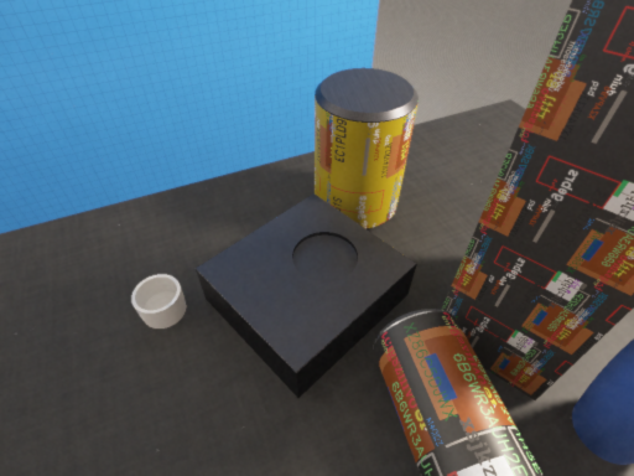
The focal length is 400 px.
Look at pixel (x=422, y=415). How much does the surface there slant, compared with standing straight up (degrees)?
39
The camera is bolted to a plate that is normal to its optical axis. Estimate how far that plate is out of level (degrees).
43
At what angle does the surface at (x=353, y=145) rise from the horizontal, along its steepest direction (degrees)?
90
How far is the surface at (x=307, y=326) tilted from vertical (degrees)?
90
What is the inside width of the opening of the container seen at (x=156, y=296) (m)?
0.03
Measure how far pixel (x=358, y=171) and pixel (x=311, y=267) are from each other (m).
0.08
